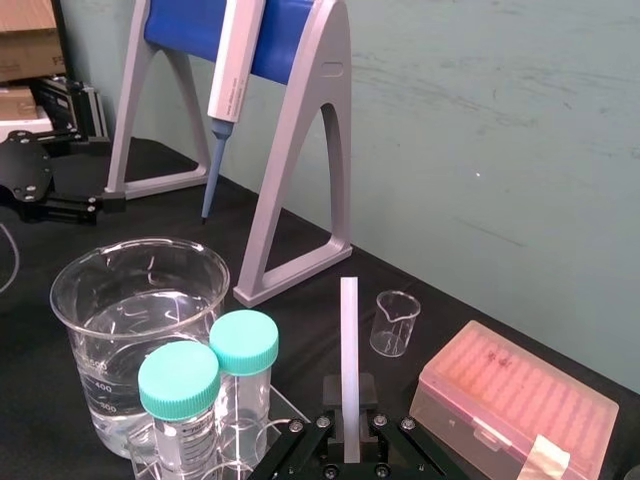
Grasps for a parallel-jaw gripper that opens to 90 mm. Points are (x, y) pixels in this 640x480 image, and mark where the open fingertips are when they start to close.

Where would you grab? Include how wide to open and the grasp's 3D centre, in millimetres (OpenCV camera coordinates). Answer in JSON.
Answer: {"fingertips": [[359, 319], [422, 340]], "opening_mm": 60, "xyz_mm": [61, 77, 363]}

